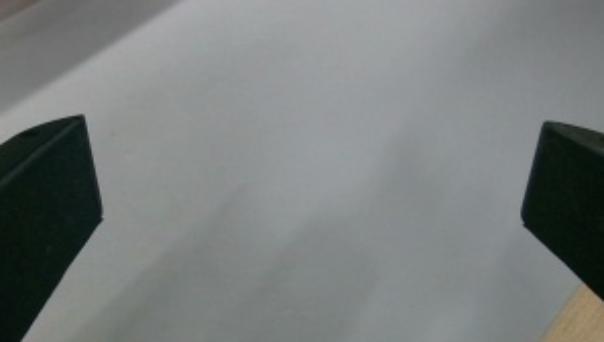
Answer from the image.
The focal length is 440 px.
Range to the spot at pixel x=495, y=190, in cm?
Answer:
It's roughly 14.8cm from the lens.
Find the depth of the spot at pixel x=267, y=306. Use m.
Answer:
It's about 0.126m away.
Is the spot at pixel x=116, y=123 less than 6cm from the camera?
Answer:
no
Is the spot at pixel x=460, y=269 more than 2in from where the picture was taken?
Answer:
yes
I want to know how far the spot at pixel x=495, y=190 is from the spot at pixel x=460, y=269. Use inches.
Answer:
The distance is about 1.2in.
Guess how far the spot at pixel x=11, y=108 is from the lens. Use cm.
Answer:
Maybe 14.6cm.
